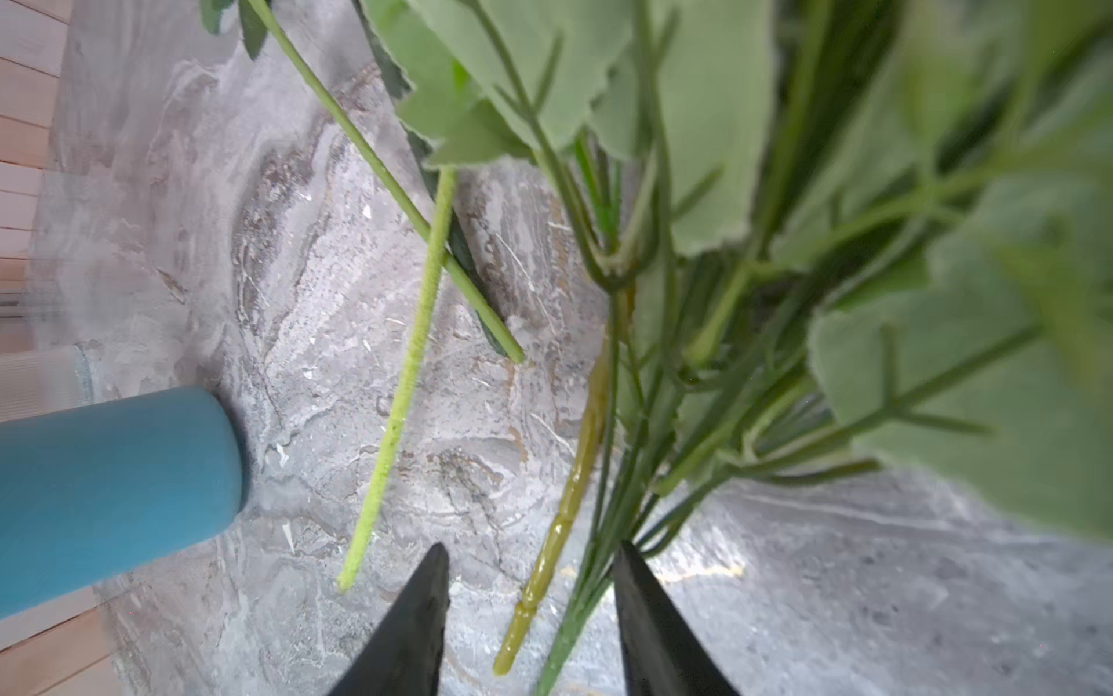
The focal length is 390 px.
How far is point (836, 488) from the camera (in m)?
0.100
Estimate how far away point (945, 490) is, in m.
0.090
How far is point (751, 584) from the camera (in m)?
0.112
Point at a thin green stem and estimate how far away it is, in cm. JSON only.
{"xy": [438, 235], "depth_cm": 13.4}
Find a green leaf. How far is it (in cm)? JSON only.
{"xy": [481, 138], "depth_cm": 8.4}
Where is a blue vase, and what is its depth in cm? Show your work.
Position in the image: (122, 477)
Edge pixels: (94, 405), (127, 570)
Apparent span = sqrt((127 - 94)**2 + (570 - 405)**2) = 168 px
Real span ~ 9.0 cm
Depth = focal length * real span / apparent span = 390 * 9.0 / 168 = 20.9 cm
